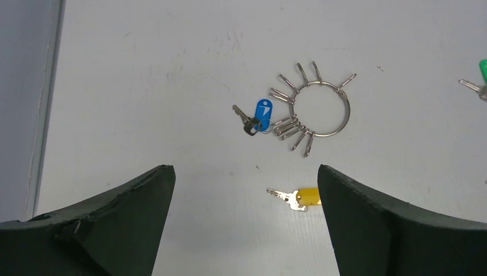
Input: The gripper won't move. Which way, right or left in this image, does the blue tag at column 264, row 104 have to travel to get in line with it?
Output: left
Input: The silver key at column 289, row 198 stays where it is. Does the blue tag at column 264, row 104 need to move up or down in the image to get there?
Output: down
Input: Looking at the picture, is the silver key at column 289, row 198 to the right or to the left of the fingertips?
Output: right
